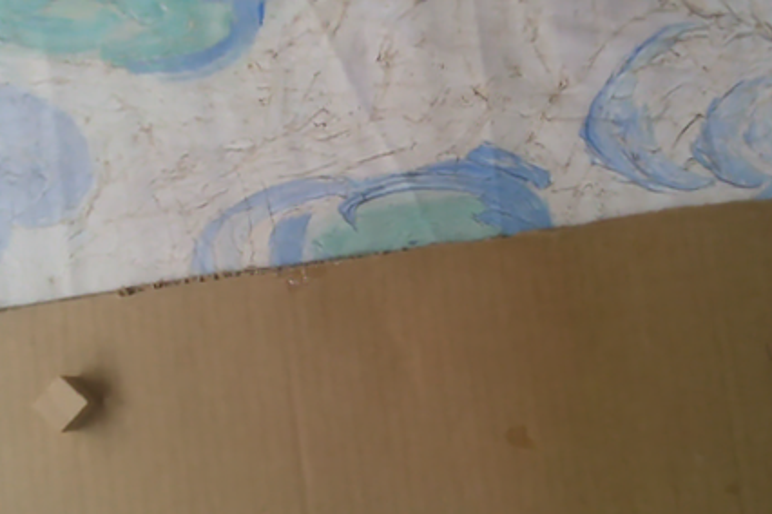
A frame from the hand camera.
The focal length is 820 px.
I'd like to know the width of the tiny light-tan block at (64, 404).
2.3 centimeters
